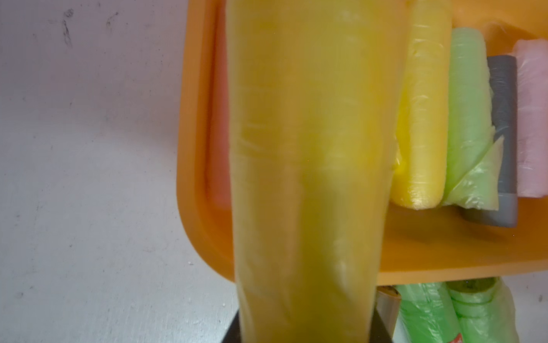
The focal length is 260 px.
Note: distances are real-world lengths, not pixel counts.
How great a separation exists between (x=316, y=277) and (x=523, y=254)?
244 millimetres

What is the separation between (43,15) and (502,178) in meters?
0.366

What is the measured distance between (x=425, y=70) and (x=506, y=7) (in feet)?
0.529

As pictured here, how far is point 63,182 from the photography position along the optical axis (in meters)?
0.181

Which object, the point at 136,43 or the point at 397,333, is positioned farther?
the point at 397,333

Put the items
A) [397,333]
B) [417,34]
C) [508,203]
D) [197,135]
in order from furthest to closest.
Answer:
[397,333] → [508,203] → [417,34] → [197,135]

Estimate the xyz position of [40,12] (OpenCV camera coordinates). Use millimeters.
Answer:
(-152, -98, 176)

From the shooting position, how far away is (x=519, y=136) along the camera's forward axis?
224 millimetres

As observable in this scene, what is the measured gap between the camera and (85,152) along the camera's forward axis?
0.183 m

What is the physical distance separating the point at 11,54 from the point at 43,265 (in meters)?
0.126

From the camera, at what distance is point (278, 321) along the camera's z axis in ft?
0.184

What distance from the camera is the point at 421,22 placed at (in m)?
0.181

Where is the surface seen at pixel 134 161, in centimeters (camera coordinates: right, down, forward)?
(-9.5, -0.7, 18.9)

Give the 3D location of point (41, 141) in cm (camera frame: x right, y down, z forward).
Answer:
(-14.7, -1.9, 17.8)

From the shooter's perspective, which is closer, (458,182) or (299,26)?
(299,26)

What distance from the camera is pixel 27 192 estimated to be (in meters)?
0.177

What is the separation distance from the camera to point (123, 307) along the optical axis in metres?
0.190

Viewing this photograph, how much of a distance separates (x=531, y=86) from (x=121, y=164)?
1.173 ft

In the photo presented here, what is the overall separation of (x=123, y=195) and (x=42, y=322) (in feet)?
0.268

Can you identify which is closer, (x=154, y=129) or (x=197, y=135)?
(x=197, y=135)

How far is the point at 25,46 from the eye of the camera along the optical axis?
0.175 meters

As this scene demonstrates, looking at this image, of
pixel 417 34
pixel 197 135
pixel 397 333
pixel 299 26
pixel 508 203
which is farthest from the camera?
pixel 397 333

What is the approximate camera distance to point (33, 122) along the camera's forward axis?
176mm
